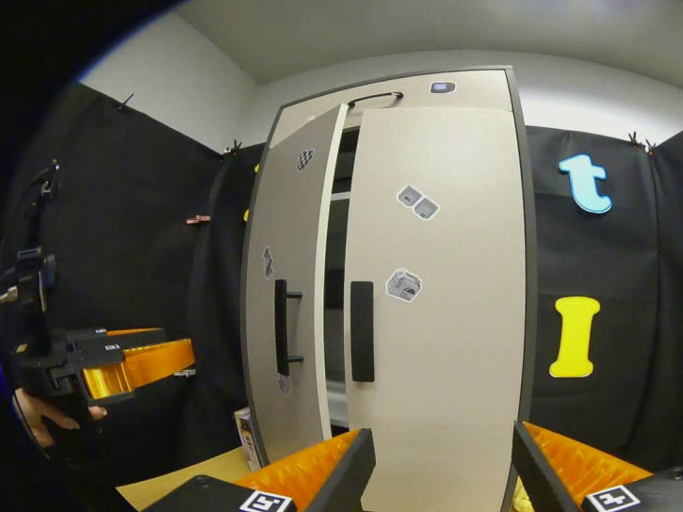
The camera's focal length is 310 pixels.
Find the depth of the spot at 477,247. 37.2 cm
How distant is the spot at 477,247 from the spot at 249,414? 69.2 cm
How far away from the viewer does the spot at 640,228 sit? 67.2 cm
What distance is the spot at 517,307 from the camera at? 33.9 cm
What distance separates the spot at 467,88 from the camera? 46.6 cm
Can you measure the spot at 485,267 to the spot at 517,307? 7.5 cm
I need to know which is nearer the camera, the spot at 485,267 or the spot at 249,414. the spot at 485,267
